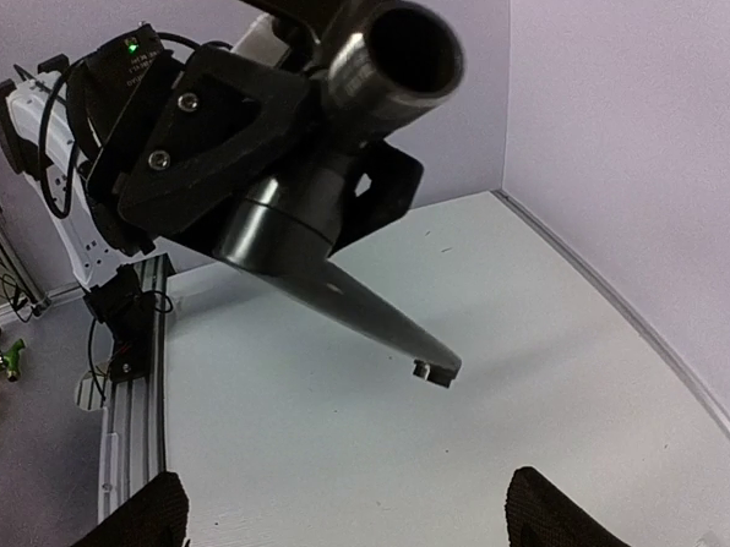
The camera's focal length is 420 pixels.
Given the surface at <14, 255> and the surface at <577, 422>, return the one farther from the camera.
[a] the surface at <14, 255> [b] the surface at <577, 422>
a
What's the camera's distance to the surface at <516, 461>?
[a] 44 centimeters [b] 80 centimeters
a
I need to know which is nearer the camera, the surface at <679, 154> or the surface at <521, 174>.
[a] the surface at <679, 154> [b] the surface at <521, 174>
a
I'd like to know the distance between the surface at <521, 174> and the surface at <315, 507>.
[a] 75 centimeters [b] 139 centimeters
a
